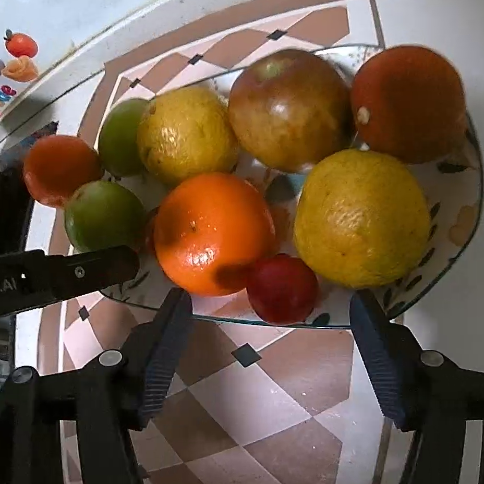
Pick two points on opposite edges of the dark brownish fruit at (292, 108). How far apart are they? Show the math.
True size ≈ 5.6 cm
Opposite edges: (239, 141), (341, 79)
Size in the image = √((341 - 239)² + (141 - 79)²) = 119 px
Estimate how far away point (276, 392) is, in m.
0.156
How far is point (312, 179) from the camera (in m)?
0.123
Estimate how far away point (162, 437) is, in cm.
17.4
